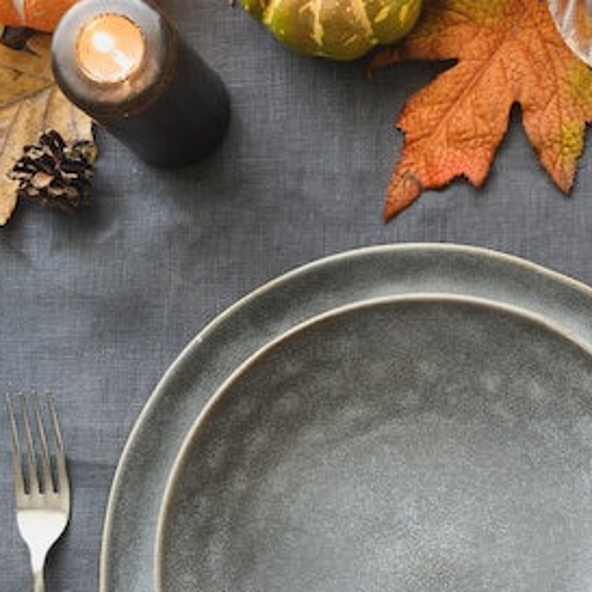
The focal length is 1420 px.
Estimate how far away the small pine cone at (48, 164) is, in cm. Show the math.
Opposite edges: (14, 163), (91, 185)
True size ≈ 5.1 cm
Size in the image = √((91 - 14)² + (185 - 163)²) = 80 px
Distance = focal length · true size / size in the image = 1420 · 5.1 / 80 = 90.5 cm
